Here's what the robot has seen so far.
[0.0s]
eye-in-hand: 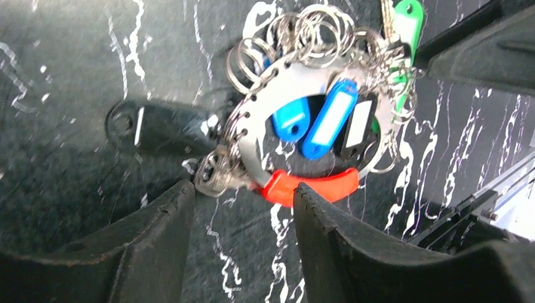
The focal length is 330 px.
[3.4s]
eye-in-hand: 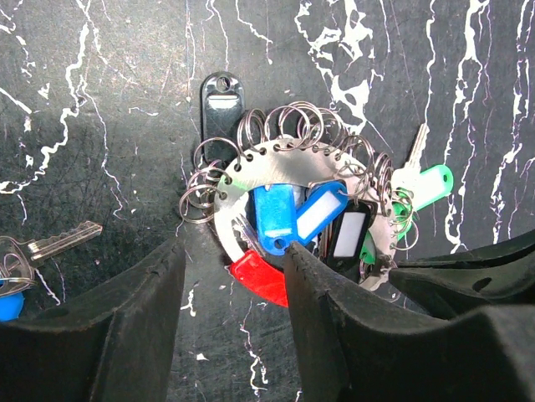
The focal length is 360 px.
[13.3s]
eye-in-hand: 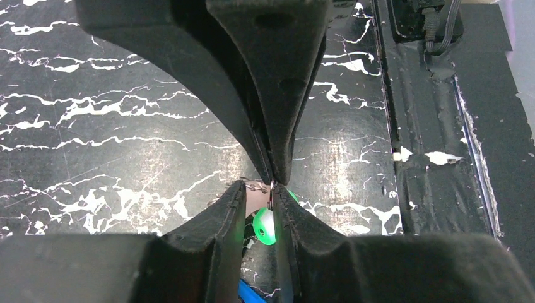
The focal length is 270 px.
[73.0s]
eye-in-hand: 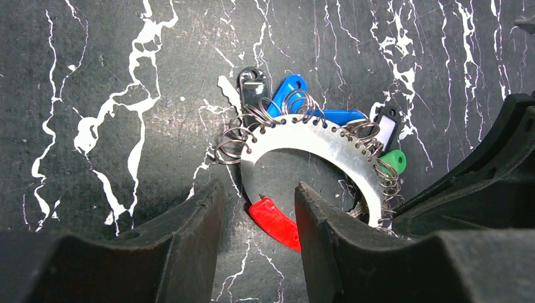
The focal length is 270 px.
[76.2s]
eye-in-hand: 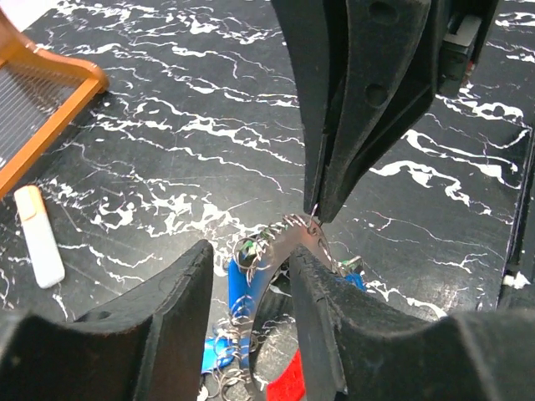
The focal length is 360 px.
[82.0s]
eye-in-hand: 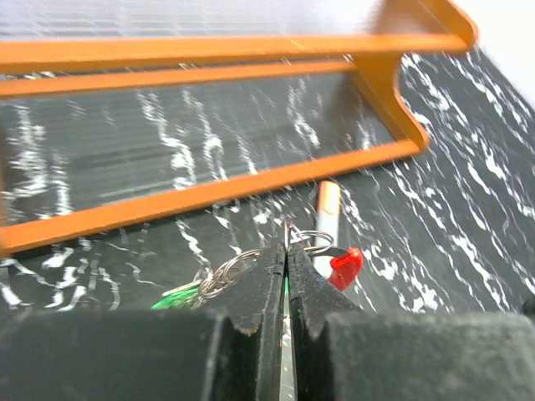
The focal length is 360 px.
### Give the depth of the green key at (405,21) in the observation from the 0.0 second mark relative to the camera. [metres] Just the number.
0.212

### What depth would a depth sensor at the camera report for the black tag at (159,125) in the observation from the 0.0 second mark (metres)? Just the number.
0.131

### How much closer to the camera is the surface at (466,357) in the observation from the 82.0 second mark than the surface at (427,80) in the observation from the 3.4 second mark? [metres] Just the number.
0.210

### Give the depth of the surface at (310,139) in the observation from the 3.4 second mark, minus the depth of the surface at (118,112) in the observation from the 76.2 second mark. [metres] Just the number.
-0.224

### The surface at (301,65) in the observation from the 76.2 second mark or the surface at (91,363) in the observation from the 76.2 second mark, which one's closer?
surface at (91,363) in the observation from the 76.2 second mark

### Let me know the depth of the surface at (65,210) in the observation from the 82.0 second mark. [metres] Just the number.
0.337

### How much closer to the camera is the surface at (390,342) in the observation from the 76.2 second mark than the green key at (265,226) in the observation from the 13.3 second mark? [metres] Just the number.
0.136

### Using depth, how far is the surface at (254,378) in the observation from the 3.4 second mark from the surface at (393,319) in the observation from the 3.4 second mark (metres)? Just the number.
0.181

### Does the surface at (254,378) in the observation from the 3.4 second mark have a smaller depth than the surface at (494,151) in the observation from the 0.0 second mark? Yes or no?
Yes.

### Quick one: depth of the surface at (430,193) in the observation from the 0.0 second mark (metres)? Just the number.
0.335

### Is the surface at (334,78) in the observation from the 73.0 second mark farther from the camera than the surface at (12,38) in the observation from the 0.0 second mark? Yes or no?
Yes.

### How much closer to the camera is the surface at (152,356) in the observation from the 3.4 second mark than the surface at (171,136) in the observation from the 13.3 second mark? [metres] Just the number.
0.172

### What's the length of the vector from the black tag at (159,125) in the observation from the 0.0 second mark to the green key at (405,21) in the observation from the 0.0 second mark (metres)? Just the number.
0.171

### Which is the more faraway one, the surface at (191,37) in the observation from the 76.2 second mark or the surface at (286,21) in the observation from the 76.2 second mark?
surface at (191,37) in the observation from the 76.2 second mark

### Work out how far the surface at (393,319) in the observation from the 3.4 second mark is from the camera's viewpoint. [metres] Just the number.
0.069

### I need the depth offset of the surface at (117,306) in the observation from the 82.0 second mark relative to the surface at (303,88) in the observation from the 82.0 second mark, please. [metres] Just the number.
-0.212

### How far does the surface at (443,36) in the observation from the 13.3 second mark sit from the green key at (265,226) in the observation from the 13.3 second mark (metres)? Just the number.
0.259

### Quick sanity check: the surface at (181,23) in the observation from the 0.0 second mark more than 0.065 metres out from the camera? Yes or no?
Yes.

